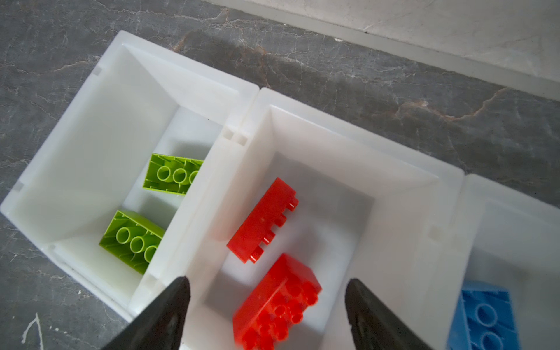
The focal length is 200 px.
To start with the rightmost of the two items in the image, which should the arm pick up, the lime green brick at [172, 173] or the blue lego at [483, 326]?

the blue lego

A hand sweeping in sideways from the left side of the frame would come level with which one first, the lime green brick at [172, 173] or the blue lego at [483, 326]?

the lime green brick

